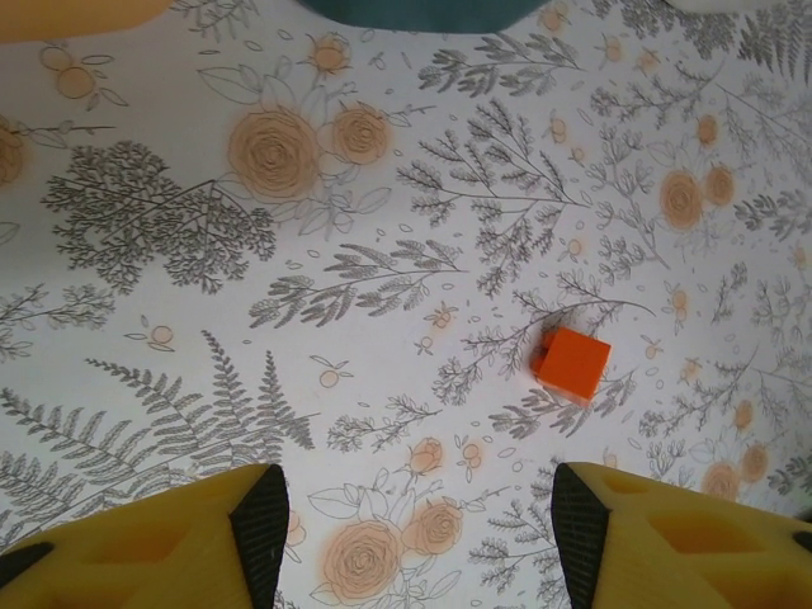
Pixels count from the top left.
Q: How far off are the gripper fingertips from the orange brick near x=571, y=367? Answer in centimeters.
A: The gap is 18.7 centimeters.
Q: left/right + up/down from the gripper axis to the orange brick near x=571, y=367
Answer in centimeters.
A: Go 8.3 centimeters to the right and 7.2 centimeters down.
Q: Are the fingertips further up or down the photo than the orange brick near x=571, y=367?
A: In the photo, the fingertips appear further down.
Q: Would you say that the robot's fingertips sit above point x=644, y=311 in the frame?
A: No.
